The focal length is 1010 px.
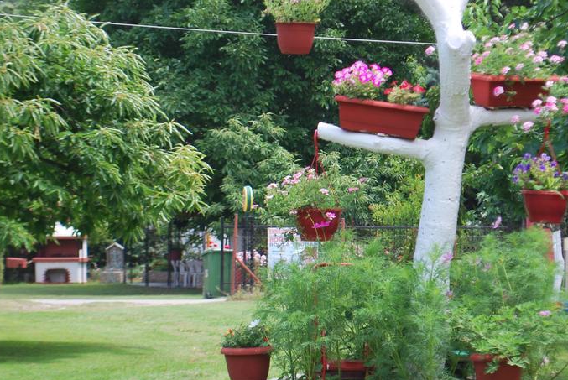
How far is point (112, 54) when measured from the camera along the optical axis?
1441 centimetres

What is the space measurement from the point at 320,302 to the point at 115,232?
9.50m

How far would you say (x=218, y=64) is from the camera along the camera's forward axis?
1132 inches

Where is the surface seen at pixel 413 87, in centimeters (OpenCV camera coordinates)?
(99, -78, 769)

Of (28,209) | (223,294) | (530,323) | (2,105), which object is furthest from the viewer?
(223,294)

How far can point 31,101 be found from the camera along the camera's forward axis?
13.0 meters

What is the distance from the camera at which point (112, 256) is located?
3801 centimetres

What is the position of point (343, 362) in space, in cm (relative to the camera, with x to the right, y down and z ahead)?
(39, 114, 663)

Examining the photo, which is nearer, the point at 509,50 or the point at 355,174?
the point at 509,50

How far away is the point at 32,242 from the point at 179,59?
637 inches

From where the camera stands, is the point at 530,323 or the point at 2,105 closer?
the point at 530,323

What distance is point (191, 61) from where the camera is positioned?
93.5 ft

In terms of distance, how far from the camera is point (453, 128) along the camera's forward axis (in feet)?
24.2

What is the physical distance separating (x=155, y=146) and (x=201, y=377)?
4111mm

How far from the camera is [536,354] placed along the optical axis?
6358 millimetres

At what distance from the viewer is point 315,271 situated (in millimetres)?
6639

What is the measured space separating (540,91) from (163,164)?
302 inches

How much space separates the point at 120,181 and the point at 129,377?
9.95 ft

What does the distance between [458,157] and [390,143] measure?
51cm

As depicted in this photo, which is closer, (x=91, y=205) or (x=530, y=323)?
(x=530, y=323)

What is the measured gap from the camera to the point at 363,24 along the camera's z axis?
96.4 feet

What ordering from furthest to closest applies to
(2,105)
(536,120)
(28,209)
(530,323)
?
(28,209), (2,105), (536,120), (530,323)

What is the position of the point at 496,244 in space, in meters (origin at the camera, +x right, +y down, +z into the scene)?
(1.49, 0.38, 7.04)
